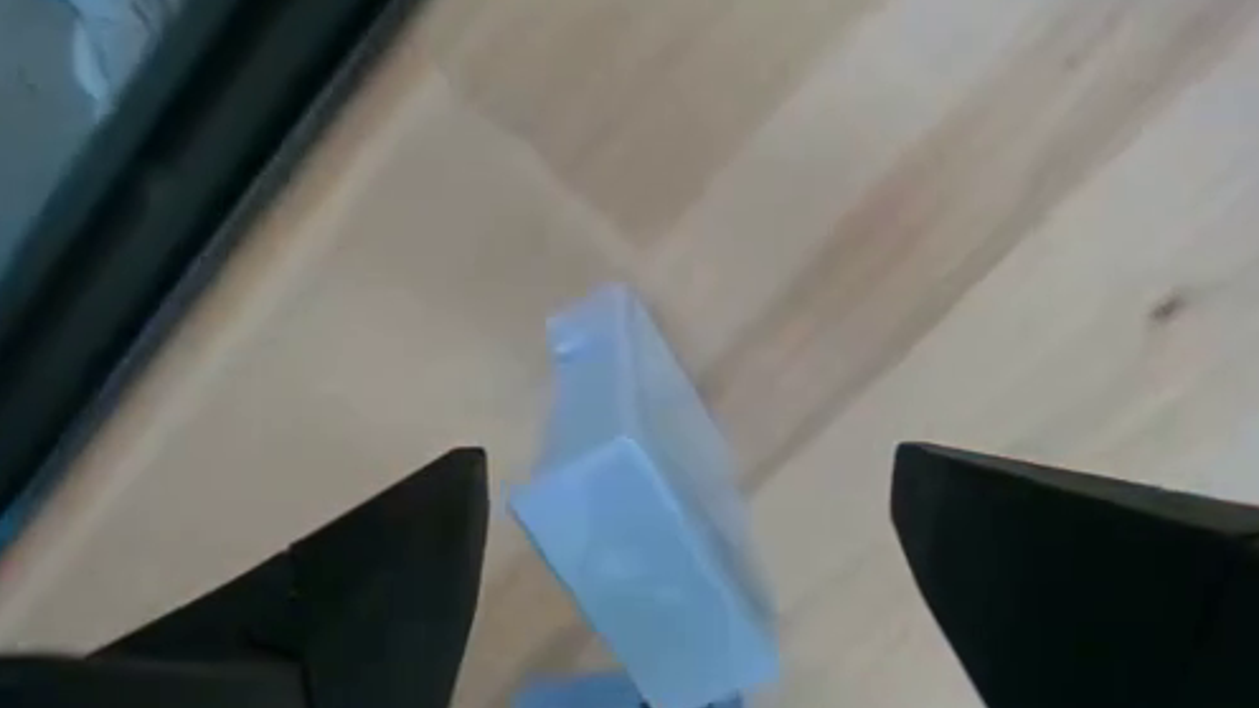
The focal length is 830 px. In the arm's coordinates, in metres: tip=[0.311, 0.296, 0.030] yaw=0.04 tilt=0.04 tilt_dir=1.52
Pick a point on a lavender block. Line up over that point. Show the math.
Lavender block: pixel (633, 524)
Spot straight below the gripper: (703, 484)
Error right in the picture ≈ -0.010 m
Error up in the picture ≈ 0.007 m, after correcting for the viewing angle (in raw pixels, the point is below the landing spot)
Picture right, in the arm's axes = (cos(yaw), sin(yaw)) = (cos(0.04), sin(0.04)) = (0.999, 0.040)
Picture up, in the arm's axes = (-sin(yaw), cos(yaw)) = (-0.040, 0.999)
Move = error right * picture right + error up * picture up = -0.010 * (0.999, 0.040) + 0.007 * (-0.040, 0.999) = (-0.010, 0.007) m
New position = tip + move = (0.311, 0.296) + (-0.010, 0.007) = (0.301, 0.303) m
Length of the move = sqrt((-0.010)^2 + 0.007^2) = 0.012 m
Lined up already (within 0.02 m)? 0.012 < 0.02, so yes
